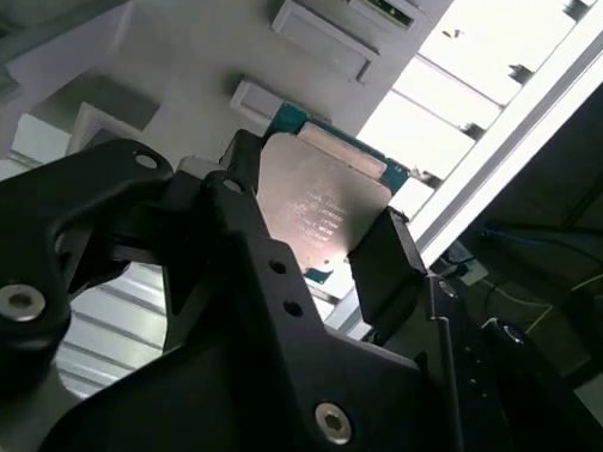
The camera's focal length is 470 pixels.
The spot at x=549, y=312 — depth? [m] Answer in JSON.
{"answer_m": 1.495}
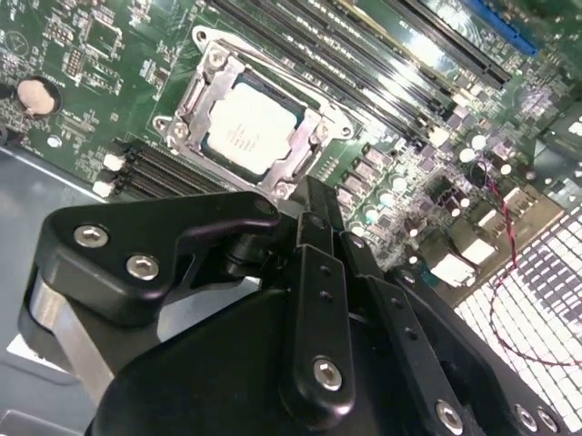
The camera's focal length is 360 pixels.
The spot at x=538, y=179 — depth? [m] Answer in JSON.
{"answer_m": 0.213}
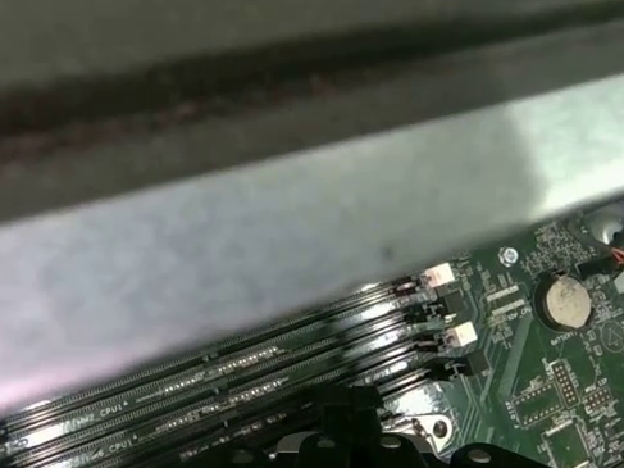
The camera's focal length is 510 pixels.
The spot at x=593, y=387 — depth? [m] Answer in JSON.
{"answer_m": 0.196}
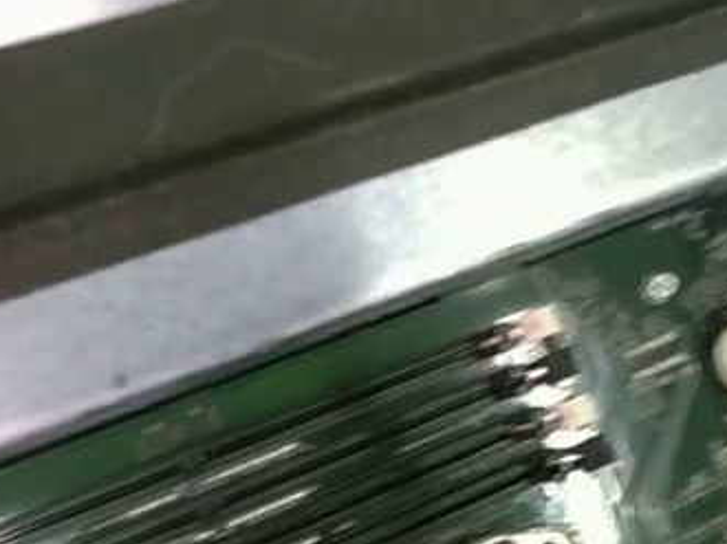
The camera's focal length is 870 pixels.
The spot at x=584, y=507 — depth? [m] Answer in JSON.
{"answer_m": 0.201}
